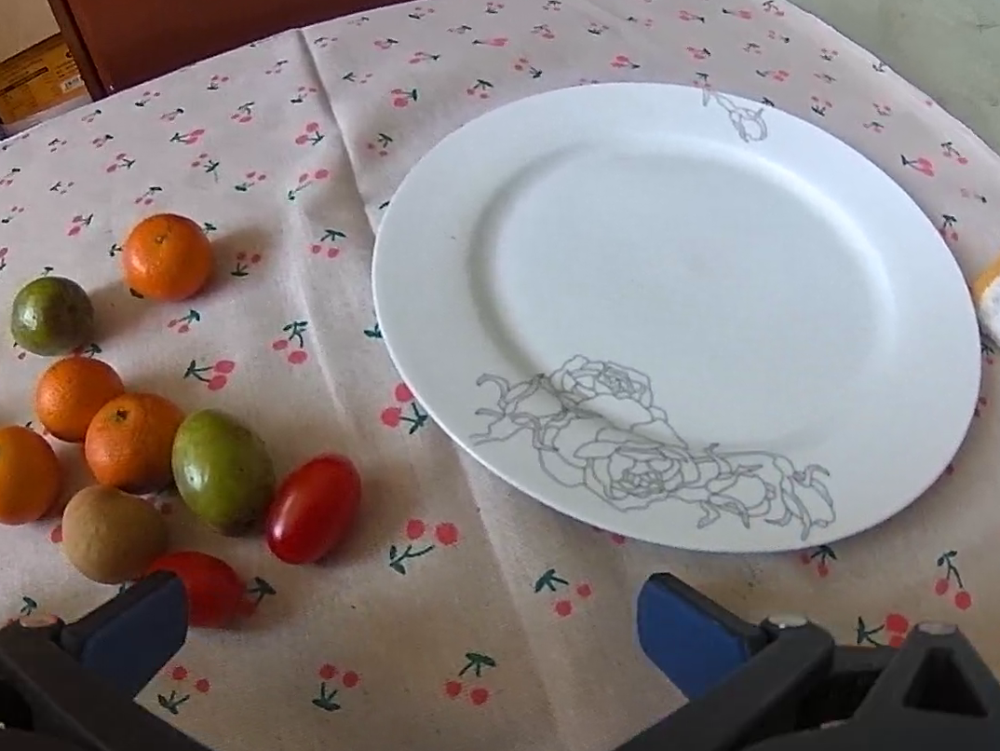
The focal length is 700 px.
Q: Starting from the middle of the photo, should the arm slide left or right to touch the green fruit at (x=222, y=467)?
A: Left.
Q: To centre the orange at (x=73, y=388) by trimming the frame, which side should I trim, left or right?
A: Right.
Q: Would the orange at (x=73, y=388) mostly fit inside a crop of the image's left half?
A: Yes.
Q: If the green fruit at (x=222, y=467) were nudged toward the picture's centre line, which way would it travel, right or left?
A: Right.
